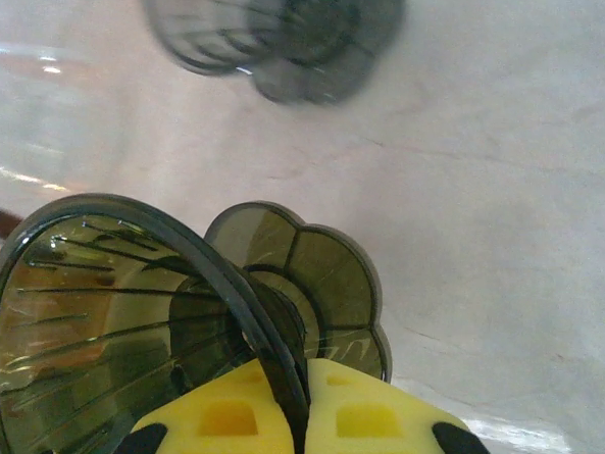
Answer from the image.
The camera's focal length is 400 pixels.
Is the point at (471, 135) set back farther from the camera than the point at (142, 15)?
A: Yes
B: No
B: No
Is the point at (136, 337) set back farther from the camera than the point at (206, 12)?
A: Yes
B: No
B: No
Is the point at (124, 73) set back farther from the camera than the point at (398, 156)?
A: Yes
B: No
A: Yes
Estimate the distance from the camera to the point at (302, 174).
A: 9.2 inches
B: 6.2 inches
A: 9.2 inches
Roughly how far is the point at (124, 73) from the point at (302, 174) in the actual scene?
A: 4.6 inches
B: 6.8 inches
B: 6.8 inches
